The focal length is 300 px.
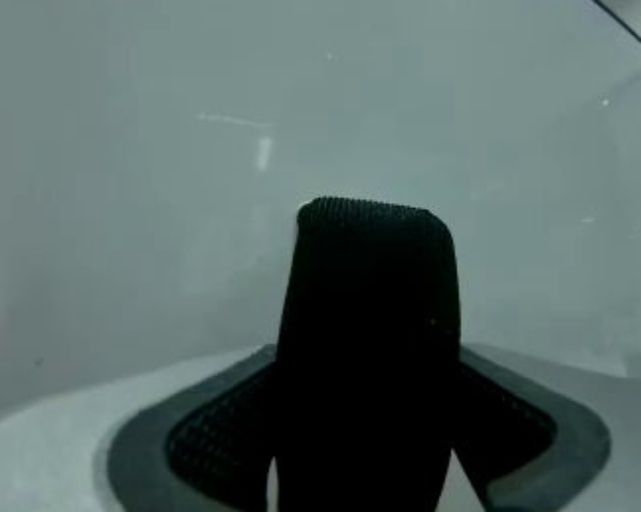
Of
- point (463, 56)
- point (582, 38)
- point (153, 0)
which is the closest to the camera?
point (153, 0)

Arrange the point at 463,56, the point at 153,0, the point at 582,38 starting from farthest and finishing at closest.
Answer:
the point at 582,38, the point at 463,56, the point at 153,0

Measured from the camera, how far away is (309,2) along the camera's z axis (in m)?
0.15

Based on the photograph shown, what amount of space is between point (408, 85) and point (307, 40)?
0.220ft

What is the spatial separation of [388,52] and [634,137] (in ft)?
1.09

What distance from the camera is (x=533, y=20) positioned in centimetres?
19.2

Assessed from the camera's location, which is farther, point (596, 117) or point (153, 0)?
point (596, 117)

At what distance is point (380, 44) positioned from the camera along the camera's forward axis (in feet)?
0.51

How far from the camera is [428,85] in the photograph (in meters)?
0.16

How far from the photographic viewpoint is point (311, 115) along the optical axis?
0.14 meters

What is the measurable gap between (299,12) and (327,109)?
70 mm

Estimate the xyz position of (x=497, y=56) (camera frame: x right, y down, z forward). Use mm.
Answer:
(137, -154, 174)

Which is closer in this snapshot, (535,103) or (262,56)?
(262,56)

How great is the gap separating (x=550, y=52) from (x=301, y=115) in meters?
0.26

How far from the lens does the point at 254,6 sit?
13.9 cm

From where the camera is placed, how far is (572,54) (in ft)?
0.66

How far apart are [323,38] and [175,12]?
8.9 cm

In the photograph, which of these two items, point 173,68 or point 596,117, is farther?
point 596,117

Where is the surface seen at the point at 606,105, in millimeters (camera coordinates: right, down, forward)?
(308, -152, 208)

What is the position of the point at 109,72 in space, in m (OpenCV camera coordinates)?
(-0.115, -0.091, 0.125)

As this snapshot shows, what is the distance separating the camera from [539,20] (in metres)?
0.20

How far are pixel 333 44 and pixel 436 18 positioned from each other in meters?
0.09

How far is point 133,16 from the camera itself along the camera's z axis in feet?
0.41
